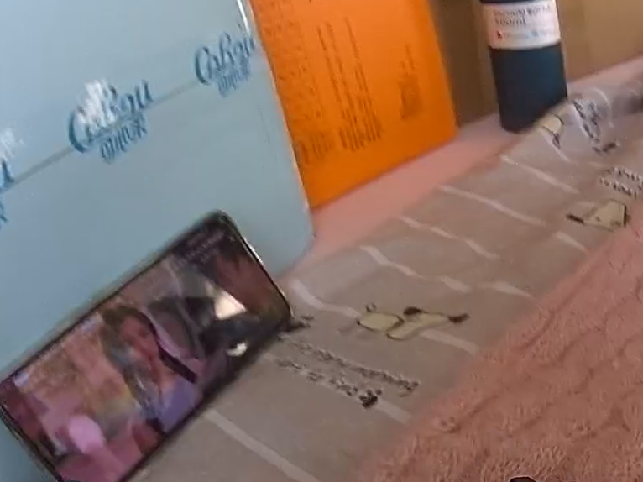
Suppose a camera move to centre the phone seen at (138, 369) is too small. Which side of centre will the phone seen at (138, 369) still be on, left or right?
left

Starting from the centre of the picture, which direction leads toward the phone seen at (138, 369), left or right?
left

